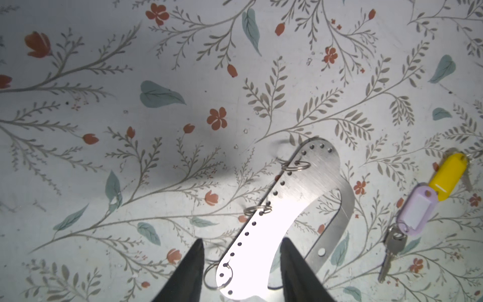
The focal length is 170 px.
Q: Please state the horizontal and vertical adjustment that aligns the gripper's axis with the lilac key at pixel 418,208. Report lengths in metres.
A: 0.171 metres to the right and 0.032 metres down
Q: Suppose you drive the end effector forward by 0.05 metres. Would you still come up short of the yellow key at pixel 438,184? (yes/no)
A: yes
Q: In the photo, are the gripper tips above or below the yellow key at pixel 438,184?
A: below
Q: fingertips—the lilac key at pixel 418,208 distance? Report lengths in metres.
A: 0.184 metres
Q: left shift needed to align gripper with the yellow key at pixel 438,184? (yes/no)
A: no
